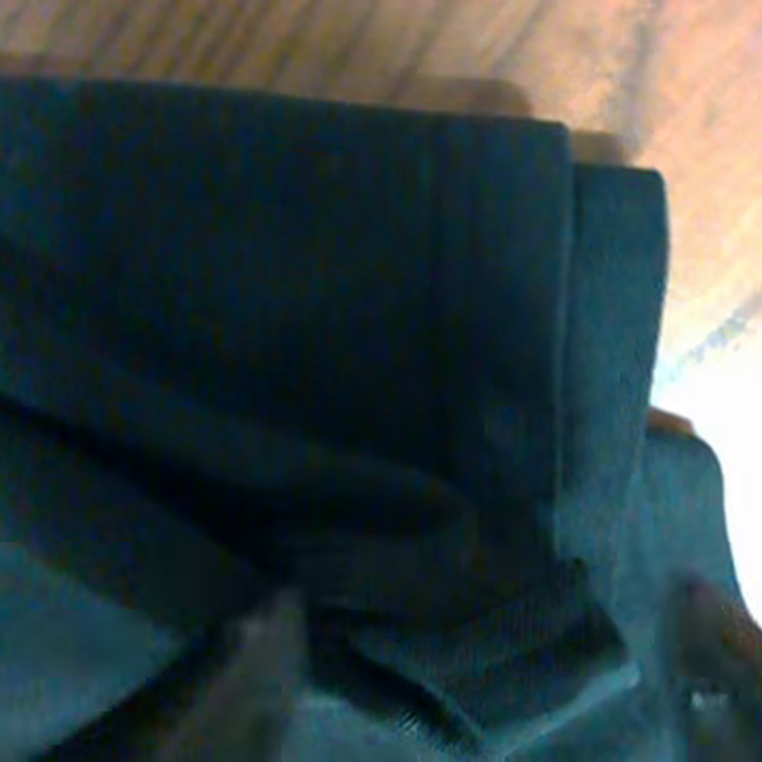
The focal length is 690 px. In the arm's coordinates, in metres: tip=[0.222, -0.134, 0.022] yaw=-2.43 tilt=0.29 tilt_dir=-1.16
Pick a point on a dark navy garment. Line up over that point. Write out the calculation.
Dark navy garment: at (233, 331)
Going straight down, the gripper lands at: (468, 571)
Gap right in the image: about -0.038 m
Gap up in the image: about 0.039 m
Image right, in the arm's axes = (cos(yaw), sin(yaw)) = (cos(-2.43), sin(-2.43)) = (-0.757, -0.653)
Image up, in the arm's axes = (-sin(yaw), cos(yaw)) = (0.653, -0.757)
Move = gap right * image right + gap up * image up = -0.038 * (-0.757, -0.653) + 0.039 * (0.653, -0.757) = (0.054, -0.005) m
New position = tip + move = (0.222, -0.134) + (0.054, -0.005) = (0.276, -0.139) m
Distance to move = sqrt(0.054^2 + (-0.005)^2) = 0.054 m
Lined up before the move (within 0.02 m)? 0.054 >= 0.02, so no
